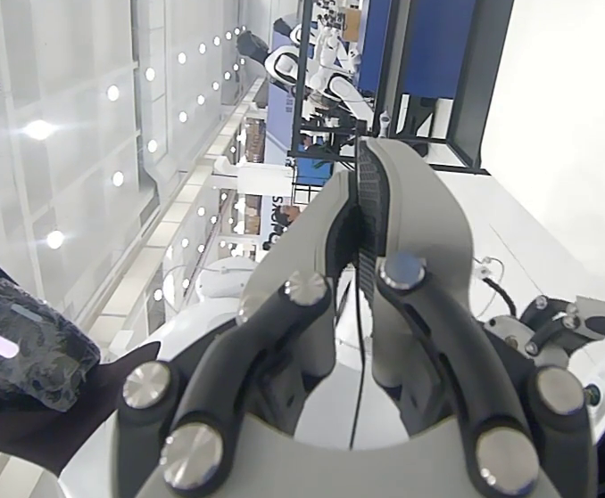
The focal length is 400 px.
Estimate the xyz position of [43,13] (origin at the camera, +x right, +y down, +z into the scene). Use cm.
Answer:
(-223.5, -207.6, 348.7)

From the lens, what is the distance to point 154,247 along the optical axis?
17.369ft

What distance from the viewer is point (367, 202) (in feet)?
0.359

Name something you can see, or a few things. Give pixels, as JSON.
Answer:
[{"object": "thin black zip tie", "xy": [360, 347]}]

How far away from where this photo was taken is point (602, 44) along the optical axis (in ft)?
1.472

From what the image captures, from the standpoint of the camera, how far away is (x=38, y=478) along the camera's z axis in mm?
4018

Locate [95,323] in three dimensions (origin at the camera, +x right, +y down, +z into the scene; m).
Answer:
(-2.100, 0.679, 4.875)

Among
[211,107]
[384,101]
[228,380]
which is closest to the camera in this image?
[228,380]

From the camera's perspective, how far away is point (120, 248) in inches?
207.05

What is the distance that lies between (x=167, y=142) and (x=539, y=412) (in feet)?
19.197

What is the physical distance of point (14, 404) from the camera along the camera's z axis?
56.9cm

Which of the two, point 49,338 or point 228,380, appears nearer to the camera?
point 228,380

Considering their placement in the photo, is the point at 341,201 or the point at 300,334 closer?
the point at 300,334

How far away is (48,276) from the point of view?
427.1 centimetres

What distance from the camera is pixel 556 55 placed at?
21.57 inches

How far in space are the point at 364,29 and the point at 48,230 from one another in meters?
3.601

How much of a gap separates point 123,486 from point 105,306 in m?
5.342

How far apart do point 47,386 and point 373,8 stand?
1.806 m
